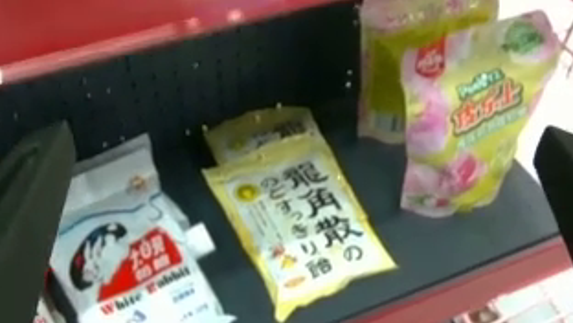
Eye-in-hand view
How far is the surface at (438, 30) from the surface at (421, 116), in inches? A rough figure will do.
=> Approximately 5 in.
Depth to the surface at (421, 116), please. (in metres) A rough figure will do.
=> Approximately 0.56 m.
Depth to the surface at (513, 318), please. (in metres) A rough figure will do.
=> Approximately 1.03 m.
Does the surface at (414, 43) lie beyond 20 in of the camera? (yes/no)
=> Yes.
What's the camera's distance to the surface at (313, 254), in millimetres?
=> Approximately 583 mm.
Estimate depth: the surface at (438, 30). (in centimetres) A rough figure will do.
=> Approximately 63 cm.
